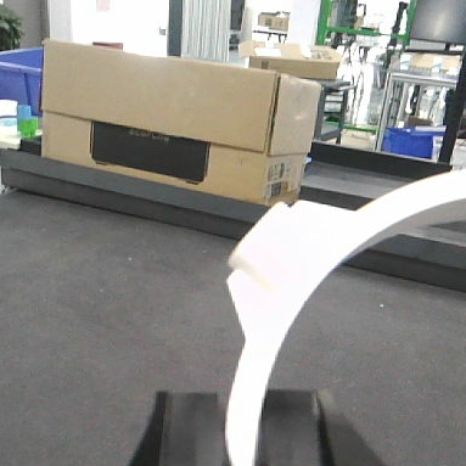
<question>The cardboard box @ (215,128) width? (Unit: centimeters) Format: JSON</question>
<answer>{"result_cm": 22.1}</answer>
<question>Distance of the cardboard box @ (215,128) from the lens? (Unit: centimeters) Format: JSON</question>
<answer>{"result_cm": 103.6}</answer>
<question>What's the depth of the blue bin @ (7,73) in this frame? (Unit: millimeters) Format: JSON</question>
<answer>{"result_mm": 1820}</answer>
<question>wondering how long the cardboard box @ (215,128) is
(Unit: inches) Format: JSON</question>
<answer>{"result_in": 20.5}</answer>
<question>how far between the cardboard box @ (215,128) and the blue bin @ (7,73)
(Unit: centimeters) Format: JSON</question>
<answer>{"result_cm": 107.6}</answer>
